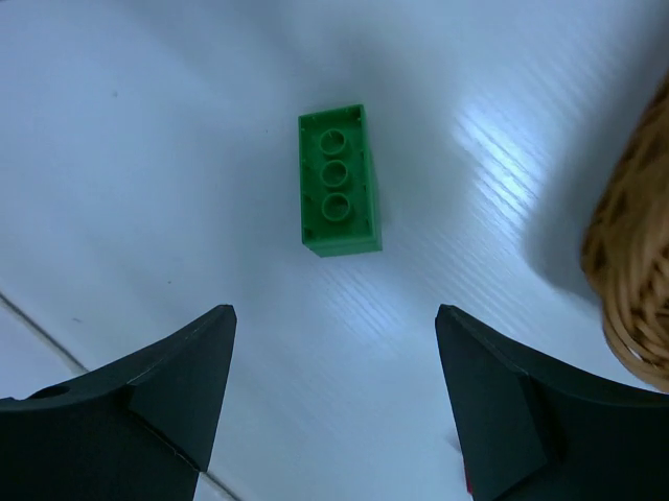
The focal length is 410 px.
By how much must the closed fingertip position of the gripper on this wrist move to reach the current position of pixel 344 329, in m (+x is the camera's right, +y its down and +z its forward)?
(0.004, 0.020, 0.085)

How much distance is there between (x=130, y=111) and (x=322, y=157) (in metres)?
0.112

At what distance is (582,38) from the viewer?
17.2 cm

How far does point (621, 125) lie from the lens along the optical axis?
0.588 feet

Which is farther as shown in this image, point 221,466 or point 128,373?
point 221,466

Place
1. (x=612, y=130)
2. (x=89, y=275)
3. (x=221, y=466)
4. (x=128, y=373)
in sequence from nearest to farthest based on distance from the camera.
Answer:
(x=128, y=373)
(x=612, y=130)
(x=89, y=275)
(x=221, y=466)

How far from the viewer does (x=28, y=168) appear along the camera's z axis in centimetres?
23.9

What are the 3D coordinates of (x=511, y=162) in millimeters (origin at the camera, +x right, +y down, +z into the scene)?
(79, -44, 192)

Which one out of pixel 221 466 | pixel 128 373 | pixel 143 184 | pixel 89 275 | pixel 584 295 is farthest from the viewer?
pixel 221 466

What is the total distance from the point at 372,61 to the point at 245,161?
81 millimetres

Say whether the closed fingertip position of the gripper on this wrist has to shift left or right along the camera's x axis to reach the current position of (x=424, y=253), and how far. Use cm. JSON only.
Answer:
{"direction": "right", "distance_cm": 4.5}

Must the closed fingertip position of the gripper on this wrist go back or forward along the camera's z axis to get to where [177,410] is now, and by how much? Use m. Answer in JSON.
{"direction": "back", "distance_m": 0.051}

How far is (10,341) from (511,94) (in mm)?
344

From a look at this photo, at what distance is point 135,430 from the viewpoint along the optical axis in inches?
3.07

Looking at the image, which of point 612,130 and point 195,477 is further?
point 612,130

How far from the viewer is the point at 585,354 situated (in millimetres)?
214

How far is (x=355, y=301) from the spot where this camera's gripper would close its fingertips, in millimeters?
79

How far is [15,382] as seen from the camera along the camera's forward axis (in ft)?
0.947

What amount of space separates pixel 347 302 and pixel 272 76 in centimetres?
12.2

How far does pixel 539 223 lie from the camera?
198 millimetres

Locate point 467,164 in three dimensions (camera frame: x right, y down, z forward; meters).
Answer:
(0.060, -0.044, 0.196)

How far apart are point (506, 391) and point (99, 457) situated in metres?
0.079

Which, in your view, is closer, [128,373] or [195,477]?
[128,373]

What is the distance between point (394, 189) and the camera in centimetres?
20.5

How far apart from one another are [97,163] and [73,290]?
0.087m

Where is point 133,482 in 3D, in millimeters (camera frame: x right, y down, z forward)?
(-40, 43, 77)

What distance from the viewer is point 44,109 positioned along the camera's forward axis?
0.226m
